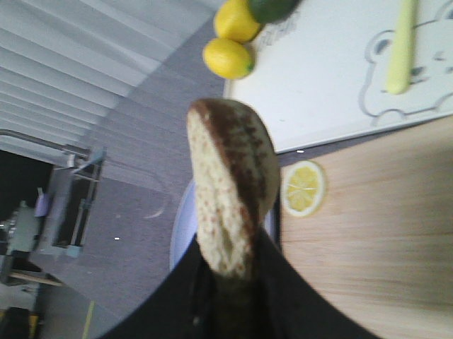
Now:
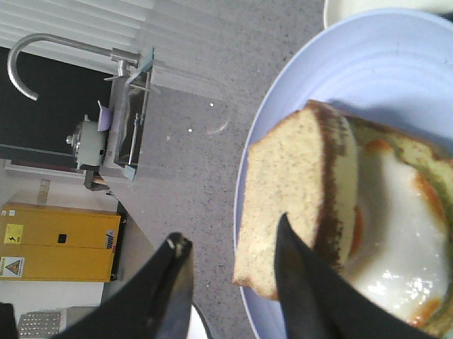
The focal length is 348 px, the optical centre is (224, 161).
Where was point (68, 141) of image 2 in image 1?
[2, 226]
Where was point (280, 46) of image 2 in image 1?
hidden
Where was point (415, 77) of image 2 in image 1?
hidden
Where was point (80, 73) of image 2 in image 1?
[22, 162]
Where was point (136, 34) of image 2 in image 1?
[86, 134]
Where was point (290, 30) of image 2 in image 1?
hidden
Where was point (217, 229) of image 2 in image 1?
[154, 270]
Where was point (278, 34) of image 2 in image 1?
hidden
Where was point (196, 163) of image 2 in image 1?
[140, 230]
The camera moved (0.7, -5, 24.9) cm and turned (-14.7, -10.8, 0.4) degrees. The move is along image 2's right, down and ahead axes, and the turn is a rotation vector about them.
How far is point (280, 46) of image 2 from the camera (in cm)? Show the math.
Same point in image 1: hidden, so can't triangulate
Depth by eye ≈ 33.2 cm
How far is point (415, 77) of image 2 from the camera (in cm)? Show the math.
Same point in image 1: hidden, so can't triangulate
Depth by eye ≈ 18.7 cm
